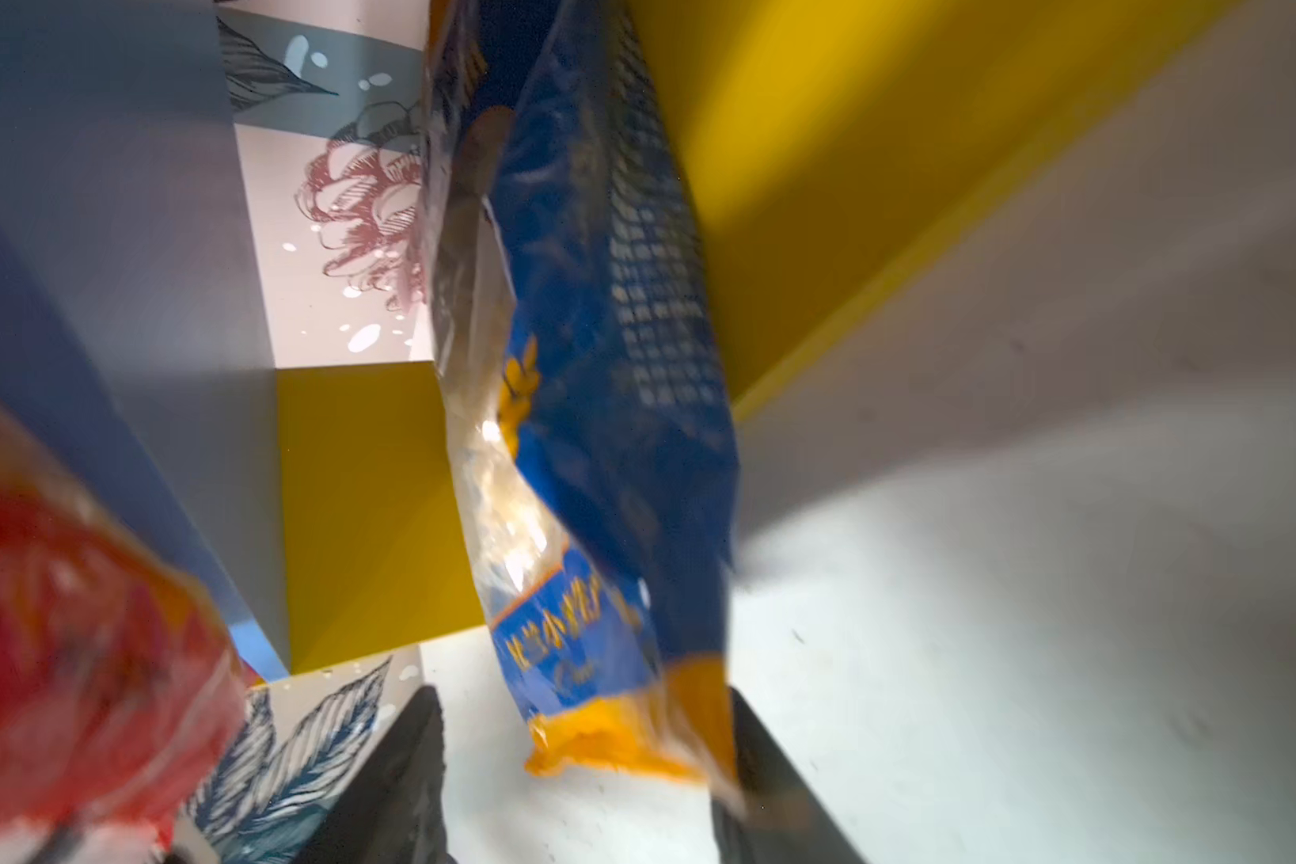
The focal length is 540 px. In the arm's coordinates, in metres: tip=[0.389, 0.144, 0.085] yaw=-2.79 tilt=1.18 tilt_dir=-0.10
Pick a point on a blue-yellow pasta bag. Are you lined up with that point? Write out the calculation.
Blue-yellow pasta bag: at (545, 172)
Where the gripper would land, going straight down: (849, 628)
Offset right in the image ~ -0.024 m
Offset up in the image ~ 0.096 m
Image right, in the arm's axes = (cos(yaw), sin(yaw)) = (cos(-2.79), sin(-2.79)) = (-0.939, -0.344)
Image up, in the arm's axes = (-sin(yaw), cos(yaw)) = (0.344, -0.939)
Move = offset right * image right + offset up * image up = -0.024 * (-0.939, -0.344) + 0.096 * (0.344, -0.939) = (0.056, -0.082) m
Target = tip + move = (0.389, 0.144) + (0.056, -0.082) = (0.445, 0.062) m
Distance to move = sqrt(0.056**2 + (-0.082)**2) = 0.099 m
Lined up (within 0.02 m)? 0.099 >= 0.02, so no
